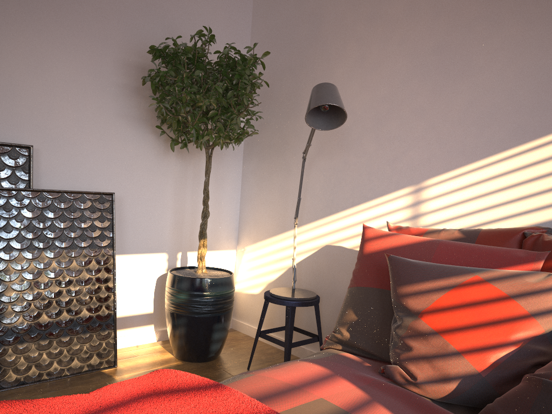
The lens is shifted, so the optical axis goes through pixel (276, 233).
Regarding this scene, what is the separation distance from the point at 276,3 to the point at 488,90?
1.73m

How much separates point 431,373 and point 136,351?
7.04ft

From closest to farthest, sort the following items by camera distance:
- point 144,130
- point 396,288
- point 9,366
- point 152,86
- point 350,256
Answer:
point 396,288 → point 9,366 → point 152,86 → point 350,256 → point 144,130

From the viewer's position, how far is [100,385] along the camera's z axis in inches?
99.7

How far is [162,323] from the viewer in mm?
3310

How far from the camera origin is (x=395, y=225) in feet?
8.06

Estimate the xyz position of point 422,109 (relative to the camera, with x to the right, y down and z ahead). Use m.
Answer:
(0.77, -0.65, 2.50)

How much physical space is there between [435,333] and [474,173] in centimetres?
110

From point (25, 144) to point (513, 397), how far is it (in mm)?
2571

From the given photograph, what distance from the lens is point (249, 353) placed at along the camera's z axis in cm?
318

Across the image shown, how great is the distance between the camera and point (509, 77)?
2.18 m

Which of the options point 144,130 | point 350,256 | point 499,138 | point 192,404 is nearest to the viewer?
point 192,404

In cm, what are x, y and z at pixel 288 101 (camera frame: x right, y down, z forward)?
(8, -89, 324)

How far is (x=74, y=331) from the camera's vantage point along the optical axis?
264 cm

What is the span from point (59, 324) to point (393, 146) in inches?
81.4

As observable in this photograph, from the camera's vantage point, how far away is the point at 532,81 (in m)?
2.11

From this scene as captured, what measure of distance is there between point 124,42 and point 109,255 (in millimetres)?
1299

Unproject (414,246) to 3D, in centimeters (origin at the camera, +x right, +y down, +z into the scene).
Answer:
(56, 5, 194)

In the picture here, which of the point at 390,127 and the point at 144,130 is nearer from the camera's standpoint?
the point at 390,127

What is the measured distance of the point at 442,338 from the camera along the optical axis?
4.89 feet

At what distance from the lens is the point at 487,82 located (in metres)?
2.25

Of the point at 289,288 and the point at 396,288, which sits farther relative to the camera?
the point at 289,288

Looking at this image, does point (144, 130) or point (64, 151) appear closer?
point (64, 151)
